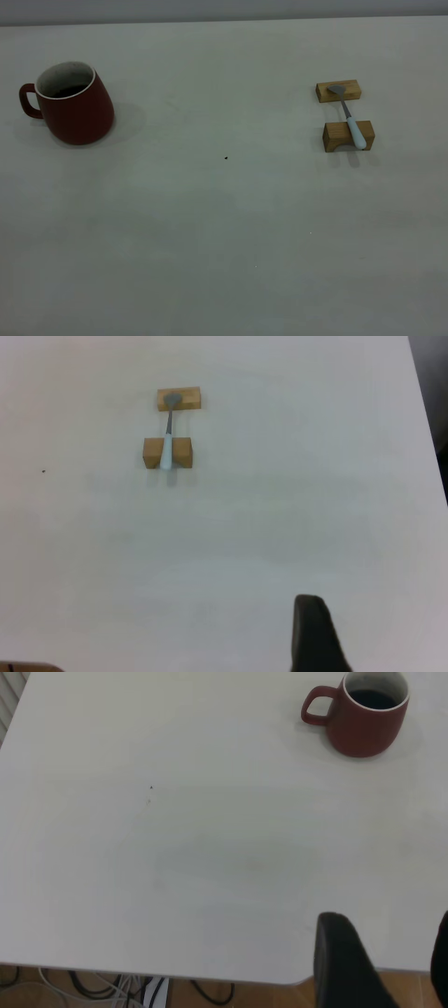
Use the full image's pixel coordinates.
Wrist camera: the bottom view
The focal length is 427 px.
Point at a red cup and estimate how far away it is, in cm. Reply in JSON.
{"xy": [364, 715], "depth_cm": 52.7}
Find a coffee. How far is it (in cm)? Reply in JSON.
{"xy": [372, 699], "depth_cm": 57.9}
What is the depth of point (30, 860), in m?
0.537
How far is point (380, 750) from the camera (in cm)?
58.1
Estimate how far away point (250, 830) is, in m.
0.546
